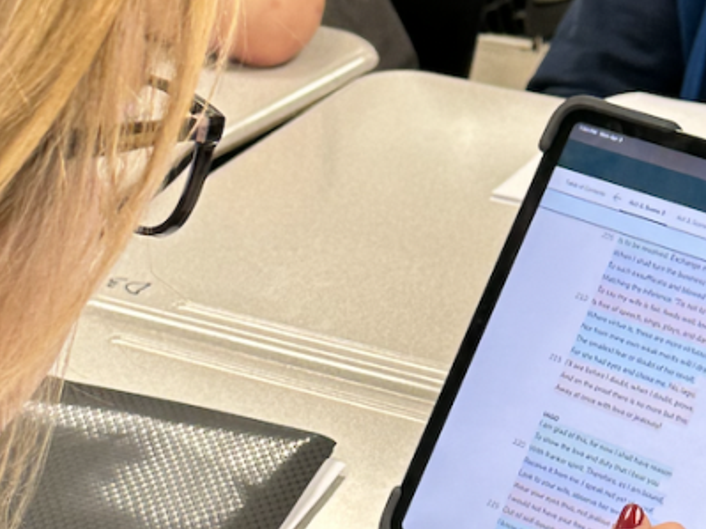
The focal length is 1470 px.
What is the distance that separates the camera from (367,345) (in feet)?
3.44

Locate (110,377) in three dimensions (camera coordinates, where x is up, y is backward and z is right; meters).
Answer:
(-0.08, -1.01, -0.17)

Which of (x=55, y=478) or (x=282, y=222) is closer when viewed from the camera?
(x=55, y=478)

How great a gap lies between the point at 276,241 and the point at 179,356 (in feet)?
0.62

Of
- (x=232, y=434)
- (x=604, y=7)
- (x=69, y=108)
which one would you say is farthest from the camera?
(x=604, y=7)

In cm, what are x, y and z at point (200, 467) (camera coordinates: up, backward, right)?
(-12, -87, -9)

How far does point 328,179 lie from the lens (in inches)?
51.4

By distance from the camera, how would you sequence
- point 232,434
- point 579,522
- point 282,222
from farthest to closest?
point 282,222 → point 232,434 → point 579,522

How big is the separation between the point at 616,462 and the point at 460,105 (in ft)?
2.49

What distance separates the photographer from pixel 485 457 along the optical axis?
0.79m

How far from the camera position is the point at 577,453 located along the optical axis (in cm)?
77

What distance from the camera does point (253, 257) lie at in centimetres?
117

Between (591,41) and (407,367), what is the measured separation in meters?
0.88

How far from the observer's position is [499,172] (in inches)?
52.4

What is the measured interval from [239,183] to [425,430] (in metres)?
0.52

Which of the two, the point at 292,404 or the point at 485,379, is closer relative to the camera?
the point at 485,379

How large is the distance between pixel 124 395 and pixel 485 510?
0.88 ft

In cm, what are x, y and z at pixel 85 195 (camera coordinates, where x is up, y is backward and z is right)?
(3, -55, -10)

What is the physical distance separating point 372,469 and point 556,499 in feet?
0.57

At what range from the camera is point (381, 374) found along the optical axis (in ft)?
3.33

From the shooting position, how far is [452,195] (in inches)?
50.4

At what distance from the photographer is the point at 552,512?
770 mm

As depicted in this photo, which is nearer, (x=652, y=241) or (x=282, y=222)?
(x=652, y=241)
